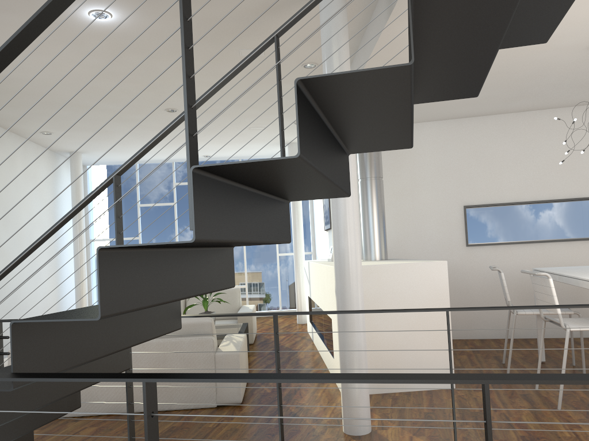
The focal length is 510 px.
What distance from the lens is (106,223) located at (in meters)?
7.65

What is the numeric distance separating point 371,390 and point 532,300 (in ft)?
7.92

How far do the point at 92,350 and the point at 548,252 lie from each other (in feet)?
14.9

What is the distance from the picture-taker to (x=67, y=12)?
293 centimetres

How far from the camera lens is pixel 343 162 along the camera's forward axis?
181 centimetres

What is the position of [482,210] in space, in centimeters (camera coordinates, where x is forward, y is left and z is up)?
(512, -189, 24)

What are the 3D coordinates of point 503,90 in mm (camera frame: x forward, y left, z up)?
(4219, -1725, 1189)

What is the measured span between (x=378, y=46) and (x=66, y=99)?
9.33 ft

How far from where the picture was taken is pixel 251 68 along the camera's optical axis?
3977 mm

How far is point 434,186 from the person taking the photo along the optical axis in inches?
202

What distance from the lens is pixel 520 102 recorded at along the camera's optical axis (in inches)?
182

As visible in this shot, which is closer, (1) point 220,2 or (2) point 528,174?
(1) point 220,2

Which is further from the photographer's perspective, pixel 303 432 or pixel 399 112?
pixel 303 432

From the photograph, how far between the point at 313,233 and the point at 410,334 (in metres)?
4.47

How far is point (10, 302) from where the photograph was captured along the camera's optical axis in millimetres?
5278

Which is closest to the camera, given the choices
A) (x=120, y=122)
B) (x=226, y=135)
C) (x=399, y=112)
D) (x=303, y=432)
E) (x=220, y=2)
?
(x=399, y=112)

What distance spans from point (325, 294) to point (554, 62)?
237 centimetres

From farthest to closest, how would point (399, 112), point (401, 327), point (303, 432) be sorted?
point (401, 327)
point (303, 432)
point (399, 112)

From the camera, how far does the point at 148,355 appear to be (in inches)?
126

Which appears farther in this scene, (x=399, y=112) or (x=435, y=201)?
(x=435, y=201)

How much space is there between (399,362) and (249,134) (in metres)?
3.69

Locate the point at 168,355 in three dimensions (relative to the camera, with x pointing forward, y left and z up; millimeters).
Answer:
(3210, 795, -769)

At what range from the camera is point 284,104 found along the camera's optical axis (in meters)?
5.00
